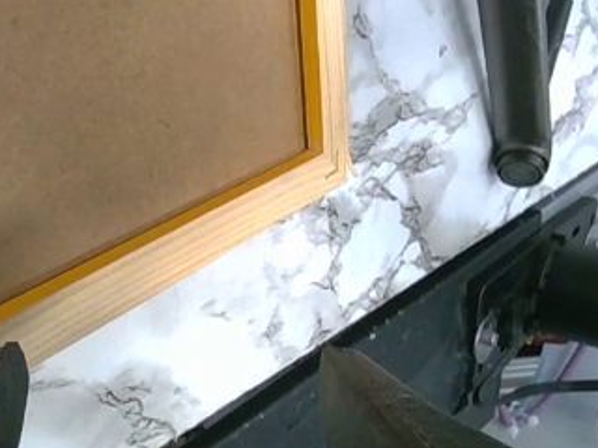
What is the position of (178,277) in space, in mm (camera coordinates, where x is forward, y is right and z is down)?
(202, -34, 15)

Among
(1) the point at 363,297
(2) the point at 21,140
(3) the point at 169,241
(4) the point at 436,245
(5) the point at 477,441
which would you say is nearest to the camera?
(5) the point at 477,441

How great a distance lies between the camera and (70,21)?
162 mm

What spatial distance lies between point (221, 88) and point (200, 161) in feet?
0.069

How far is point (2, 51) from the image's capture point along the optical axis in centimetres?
15.0

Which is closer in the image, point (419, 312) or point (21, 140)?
point (21, 140)

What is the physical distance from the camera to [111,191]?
0.592ft

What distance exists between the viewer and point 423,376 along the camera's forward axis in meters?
0.394

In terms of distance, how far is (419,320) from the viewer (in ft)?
1.244

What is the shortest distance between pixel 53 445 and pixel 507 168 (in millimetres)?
284

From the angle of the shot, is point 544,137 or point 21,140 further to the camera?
point 544,137

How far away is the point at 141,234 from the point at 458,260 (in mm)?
266

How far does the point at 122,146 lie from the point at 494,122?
10.09 inches

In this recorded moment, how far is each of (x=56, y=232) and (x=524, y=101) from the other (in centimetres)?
26.6

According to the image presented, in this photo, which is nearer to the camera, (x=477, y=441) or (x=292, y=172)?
(x=477, y=441)

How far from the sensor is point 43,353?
16.8cm

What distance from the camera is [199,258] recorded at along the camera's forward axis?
0.680 ft

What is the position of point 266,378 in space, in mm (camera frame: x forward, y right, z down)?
(274, -12, 58)

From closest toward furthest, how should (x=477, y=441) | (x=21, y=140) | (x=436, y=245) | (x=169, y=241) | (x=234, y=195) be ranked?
(x=477, y=441), (x=21, y=140), (x=169, y=241), (x=234, y=195), (x=436, y=245)

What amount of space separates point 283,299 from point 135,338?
0.074 m

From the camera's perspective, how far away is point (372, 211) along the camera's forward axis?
315 millimetres

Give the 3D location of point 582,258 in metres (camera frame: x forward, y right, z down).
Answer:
(0.472, 0.173, 0.022)

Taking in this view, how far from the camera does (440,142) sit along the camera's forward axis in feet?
1.159
